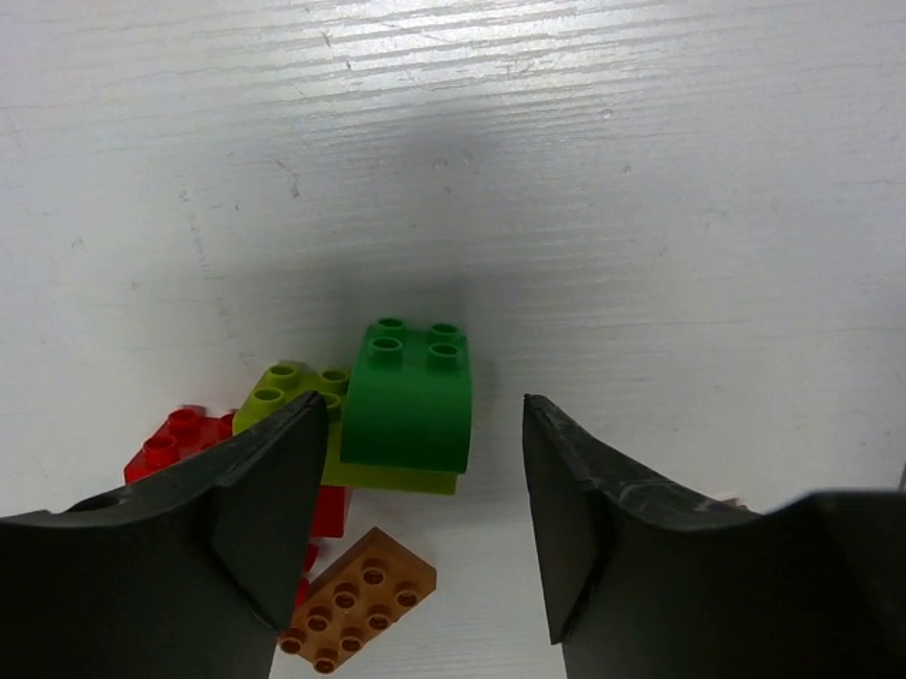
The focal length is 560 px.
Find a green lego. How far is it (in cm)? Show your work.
Location: (406, 416)
Endpoints: (348, 388), (470, 401)
Span in the image = √((470 - 348)² + (401 - 388)²) = 123 px
True span ≈ 3.1 cm
Distance = focal length · true span / span in the image = 560 · 3.1 / 123 = 14.1 cm
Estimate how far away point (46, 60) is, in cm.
14.5
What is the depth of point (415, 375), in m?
0.148
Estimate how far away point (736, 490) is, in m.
0.198
